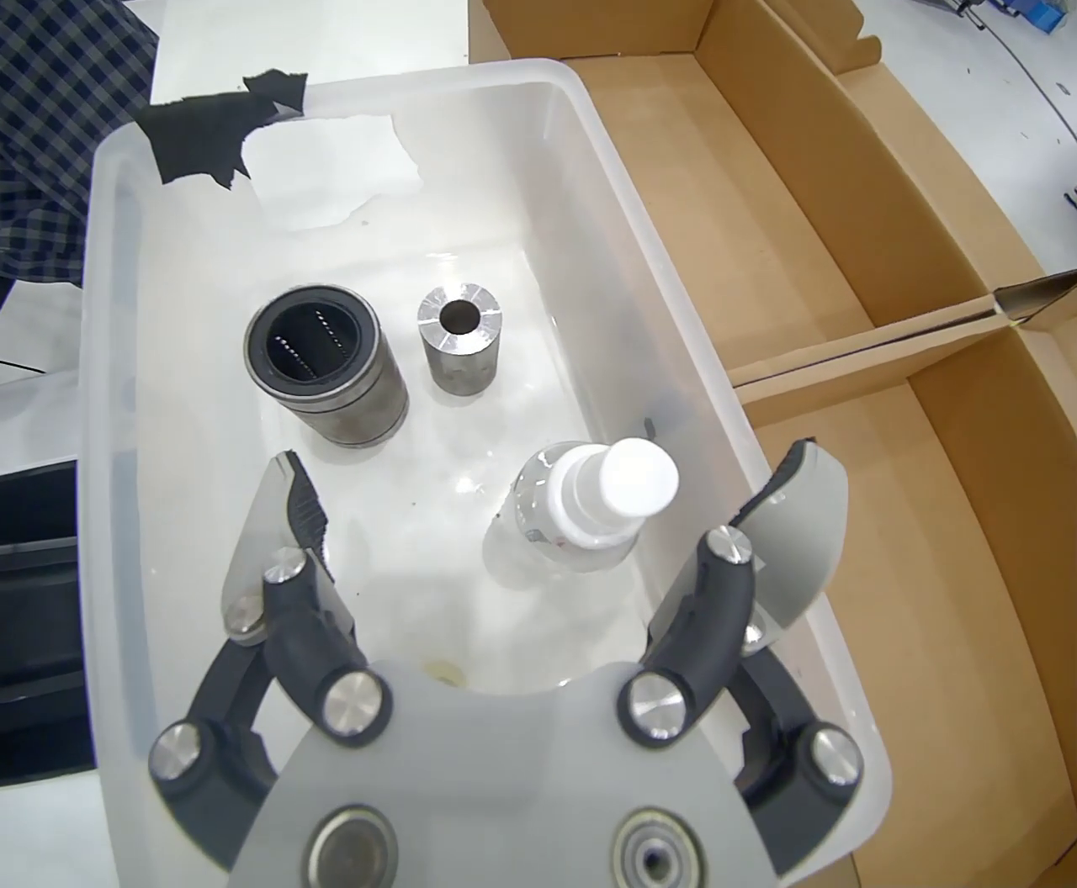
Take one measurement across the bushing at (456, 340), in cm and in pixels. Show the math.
True size ≈ 3.4 cm
Edge pixels: (424, 346), (500, 333)
Apparent size = √((500 − 424)² + (346 − 333)²) = 77 px
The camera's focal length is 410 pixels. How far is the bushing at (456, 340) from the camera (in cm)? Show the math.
Distance from the camera = focal length × true size ÷ apparent size = 410 × 3.4 ÷ 77 = 18.1 cm
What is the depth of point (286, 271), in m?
0.223
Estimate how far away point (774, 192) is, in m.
0.289
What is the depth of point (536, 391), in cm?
22.6
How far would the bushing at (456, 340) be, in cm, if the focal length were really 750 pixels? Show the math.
Distance from the camera = focal length × true size ÷ apparent size = 750 × 3.4 ÷ 77 = 33.1 cm
